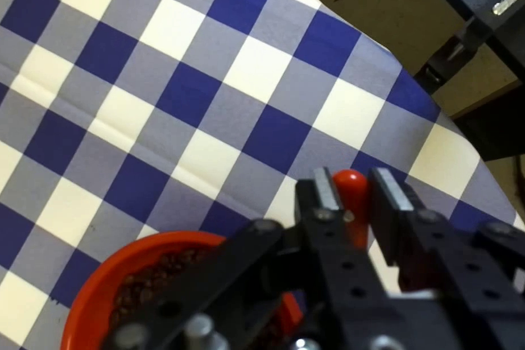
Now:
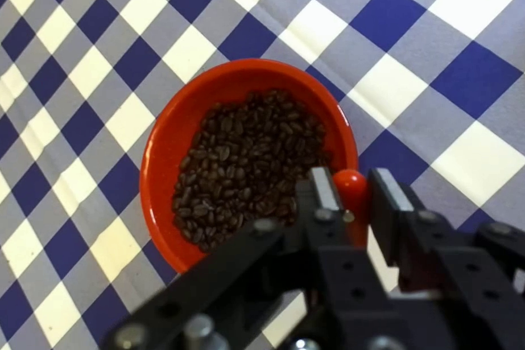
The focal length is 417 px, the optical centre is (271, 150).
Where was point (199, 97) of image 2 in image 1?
[109, 280]
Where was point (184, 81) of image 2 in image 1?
[73, 243]
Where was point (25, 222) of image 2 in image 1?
out of view
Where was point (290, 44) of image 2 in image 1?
[187, 181]
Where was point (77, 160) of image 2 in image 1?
out of view
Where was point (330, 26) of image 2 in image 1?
[223, 157]
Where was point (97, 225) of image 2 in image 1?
out of view
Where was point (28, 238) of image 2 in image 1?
out of view
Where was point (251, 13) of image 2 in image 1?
[132, 154]
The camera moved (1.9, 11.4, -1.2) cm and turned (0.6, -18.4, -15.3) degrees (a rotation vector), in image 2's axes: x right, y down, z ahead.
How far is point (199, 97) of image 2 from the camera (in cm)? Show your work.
In image 1: (109, 280)
Lens distortion: small
Without the rotation = (109, 280) rotated by (-0.6, 18.4, 15.3) degrees = (222, 248)
Shift in y = 248 - 97 = 151 px
Pixels from centre = 248 - 150 = 98 px
Depth = (focal length * move down - pixels from centre * move ahead) / shift = (417 * 11.4 - 98 * (-1.2)) / 151 = (4753.8 - (-117.6)) / 151 = 4871.4 / 151 = 32.3 cm
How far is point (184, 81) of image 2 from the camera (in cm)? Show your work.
In image 1: (73, 243)
Lens distortion: small
Without the rotation = (73, 243) rotated by (-0.6, 18.4, 15.3) degrees = (202, 205)
Shift in y = 205 - 81 = 124 px
Pixels from centre = 205 - 150 = 55 px
Depth = (focal length * move down - pixels from centre * move ahead) / shift = (417 * 11.4 - 55 * (-1.2)) / 124 = (4753.8 - (-66)) / 124 = 4819.8 / 124 = 38.9 cm
